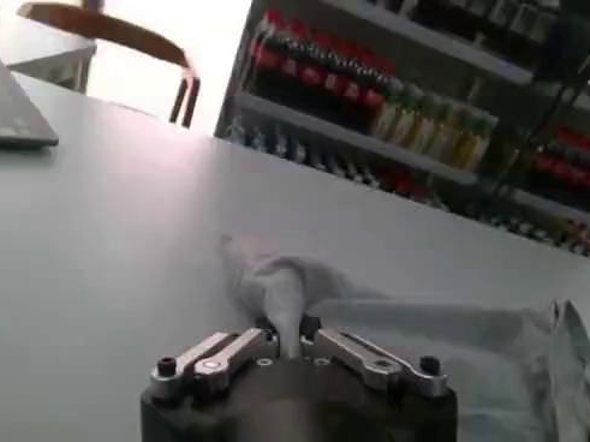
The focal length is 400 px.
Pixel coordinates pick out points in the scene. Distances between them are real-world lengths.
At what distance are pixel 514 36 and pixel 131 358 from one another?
4.932 feet

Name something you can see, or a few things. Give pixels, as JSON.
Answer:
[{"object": "grey shirt", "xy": [441, 347]}]

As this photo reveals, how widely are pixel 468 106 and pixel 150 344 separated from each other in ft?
4.670

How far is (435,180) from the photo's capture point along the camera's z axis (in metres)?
1.741

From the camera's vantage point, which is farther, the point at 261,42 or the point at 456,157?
the point at 456,157

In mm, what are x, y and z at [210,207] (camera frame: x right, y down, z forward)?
(-81, -13, 374)

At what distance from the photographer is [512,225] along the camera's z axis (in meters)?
1.631

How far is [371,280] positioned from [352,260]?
0.101 ft

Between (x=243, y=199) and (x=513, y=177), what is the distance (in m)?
1.246

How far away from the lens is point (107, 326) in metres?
0.207

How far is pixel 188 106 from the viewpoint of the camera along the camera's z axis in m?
1.286

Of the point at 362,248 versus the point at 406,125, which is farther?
the point at 406,125

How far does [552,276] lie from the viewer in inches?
22.48

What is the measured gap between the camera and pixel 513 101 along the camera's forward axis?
144.0 cm

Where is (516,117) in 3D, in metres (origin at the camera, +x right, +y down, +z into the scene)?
(0.749, -0.354, 1.415)

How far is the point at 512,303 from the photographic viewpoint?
0.440 m

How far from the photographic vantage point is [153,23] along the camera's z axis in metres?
1.658

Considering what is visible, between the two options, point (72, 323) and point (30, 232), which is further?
point (30, 232)
